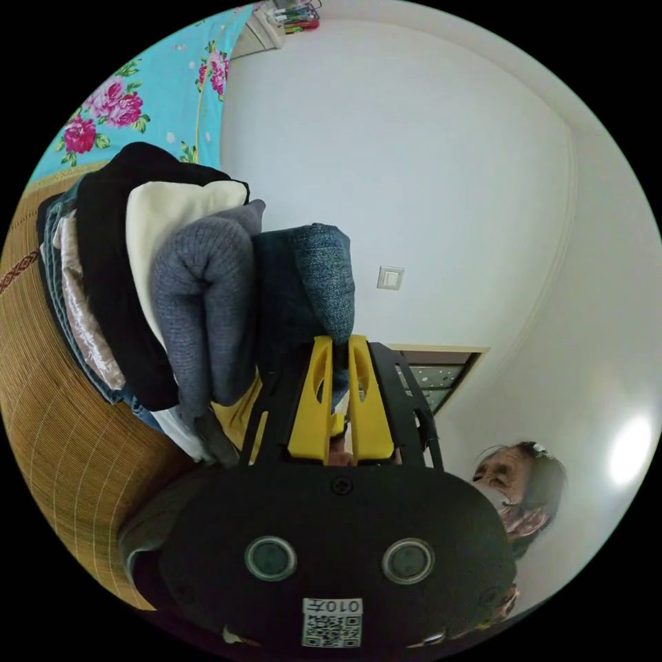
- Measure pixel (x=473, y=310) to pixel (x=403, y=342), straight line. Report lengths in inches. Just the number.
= 27
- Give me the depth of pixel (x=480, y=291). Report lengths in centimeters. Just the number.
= 126
